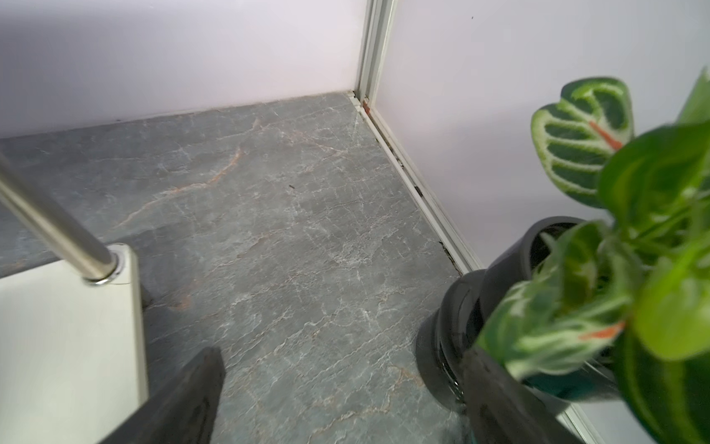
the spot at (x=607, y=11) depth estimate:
22.8 centimetres.
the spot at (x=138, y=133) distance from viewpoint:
40.5 centimetres.
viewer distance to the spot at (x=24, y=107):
35.7 centimetres.
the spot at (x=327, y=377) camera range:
28.1 centimetres.
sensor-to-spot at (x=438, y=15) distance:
37.1 centimetres.
